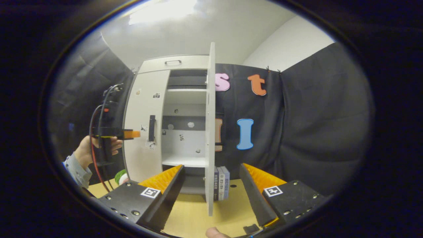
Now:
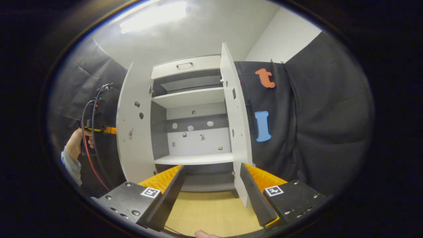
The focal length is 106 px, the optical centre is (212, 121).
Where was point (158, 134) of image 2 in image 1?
hidden
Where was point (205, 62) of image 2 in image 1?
[194, 62]
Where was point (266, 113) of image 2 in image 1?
[251, 121]
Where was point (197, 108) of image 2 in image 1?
[180, 107]
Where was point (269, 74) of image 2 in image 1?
[262, 81]
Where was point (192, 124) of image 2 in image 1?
[172, 123]
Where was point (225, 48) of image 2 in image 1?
[212, 48]
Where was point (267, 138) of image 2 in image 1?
[248, 146]
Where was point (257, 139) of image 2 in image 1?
[237, 146]
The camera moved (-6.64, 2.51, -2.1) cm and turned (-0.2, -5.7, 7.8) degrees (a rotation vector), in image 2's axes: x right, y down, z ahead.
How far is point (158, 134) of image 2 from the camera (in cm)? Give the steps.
In image 1: hidden, so can't triangulate
Depth by eye ≈ 68.9 cm
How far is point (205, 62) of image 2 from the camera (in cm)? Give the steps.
In image 1: (194, 62)
Lens distortion: too large to triangulate
Depth by eye ≈ 58.5 cm
